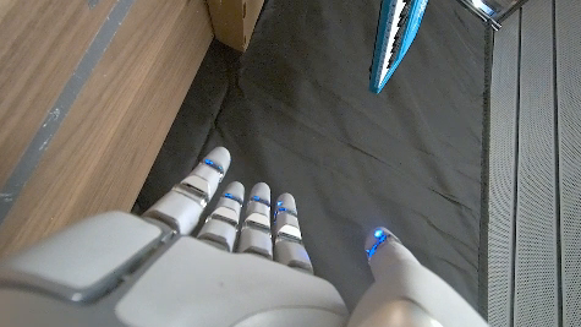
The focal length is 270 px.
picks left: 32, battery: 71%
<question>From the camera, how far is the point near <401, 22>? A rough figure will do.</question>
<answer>About 16 inches.</answer>
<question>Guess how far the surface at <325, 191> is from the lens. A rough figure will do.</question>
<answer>About 24 inches.</answer>
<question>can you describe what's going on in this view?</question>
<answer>a pale robotic hand with glowing blue lights on its fingers reaches over a dark, wrinkled cloth-like surface. there's a wood-grain panel on the left and grey textured panels on the right. a blue object with a pale, jagged-looking middle pokes in from the top.</answer>
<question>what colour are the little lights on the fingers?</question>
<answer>the lights on the fingers are blue.</answer>
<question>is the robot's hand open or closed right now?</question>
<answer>it's open</answer>
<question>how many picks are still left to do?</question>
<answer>there are 32 picks left.</answer>
